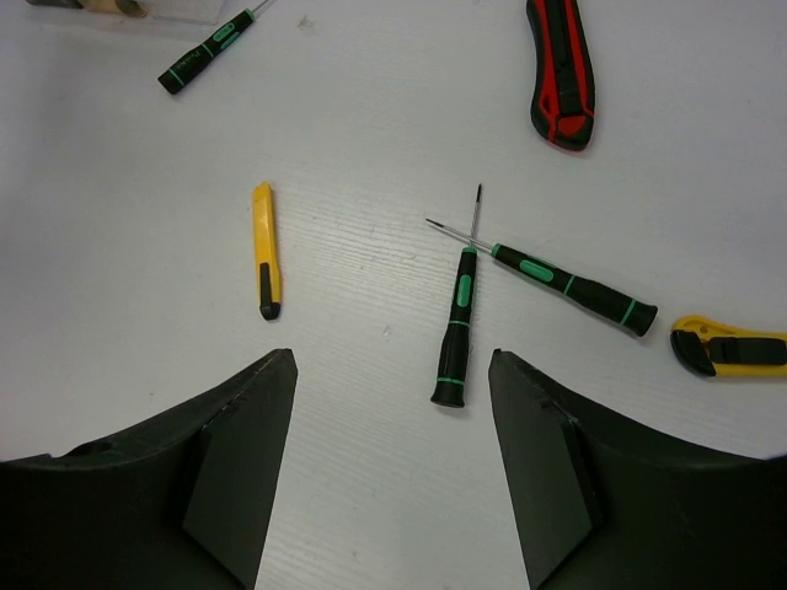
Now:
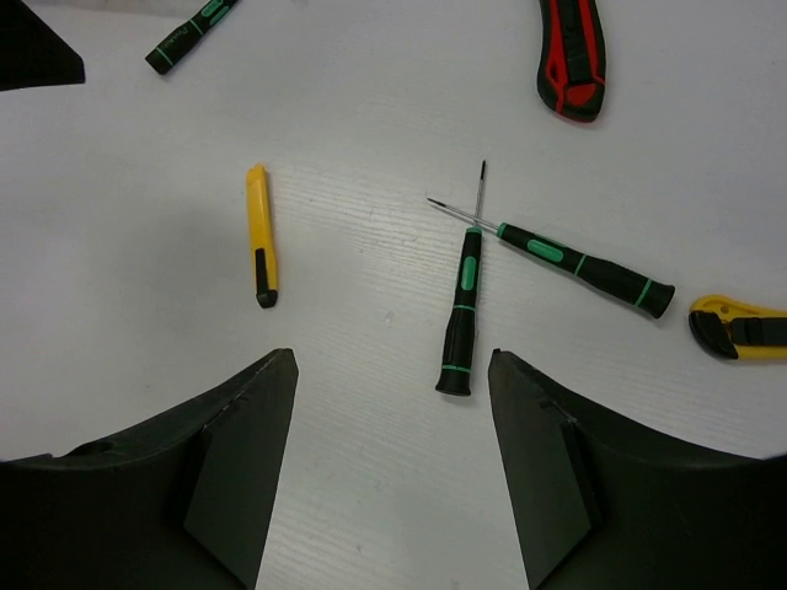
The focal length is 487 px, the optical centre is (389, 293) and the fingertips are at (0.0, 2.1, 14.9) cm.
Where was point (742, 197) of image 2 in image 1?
[720, 224]
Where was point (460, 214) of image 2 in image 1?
[457, 234]
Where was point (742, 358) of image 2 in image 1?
[719, 375]
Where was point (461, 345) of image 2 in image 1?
[456, 359]
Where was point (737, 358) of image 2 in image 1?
[715, 375]
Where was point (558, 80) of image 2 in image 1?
[551, 111]
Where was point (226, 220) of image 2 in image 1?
[232, 236]
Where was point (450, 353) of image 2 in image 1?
[445, 366]
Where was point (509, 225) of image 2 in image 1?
[503, 246]
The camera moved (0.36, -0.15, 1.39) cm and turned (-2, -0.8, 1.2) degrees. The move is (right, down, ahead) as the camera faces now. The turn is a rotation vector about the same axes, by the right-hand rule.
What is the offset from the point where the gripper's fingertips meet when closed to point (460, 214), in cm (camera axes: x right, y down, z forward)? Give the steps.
In image 1: (457, 234)
Lens distortion: small
With the camera's turn undone = (457, 234) rotated by (2, 0.8, -1.2) degrees = (463, 215)
Shift in x = 463 - 460 = 3 px, too small to triangulate
Depth: about 29.7 cm
Right of the camera = (x - centre x) * depth / focal length = (460 - 389) * 29.7 / 487 = 4.3 cm
Down from the camera = (y - centre y) * depth / focal length = (214 - 293) * 29.7 / 487 = -4.8 cm
From the fingertips = (right, down, depth) - fingertips = (4.3, -4.8, 29.7) - (0.0, 2.1, 14.9) = (4.3, -6.9, 14.8) cm
Between the fingers? no
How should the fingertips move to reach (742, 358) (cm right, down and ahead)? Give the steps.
In image 1: (719, 375)
Lens distortion: small
With the camera's turn undone = (719, 375) rotated by (2, 0.8, -1.2) degrees = (729, 351)
Shift in x = 729 - 742 = -13 px
Pixels from centre = 729 - 389 = 340 px
Depth = (focal length * move right - pixels from centre * move ahead) / shift = (487 * 0.36 - 340 * 1.39) / (-13) = (175.32 - 472.6) / (-13) = -297.28 / (-13) = 22.9 cm
Right of the camera: about 16.9 cm
Down from the camera: about 3.1 cm
From the fingertips = (right, down, depth) - fingertips = (16.9, 3.1, 22.9) - (0.0, 2.1, 14.9) = (16.9, 1.0, 8.0) cm
Between the fingers? no
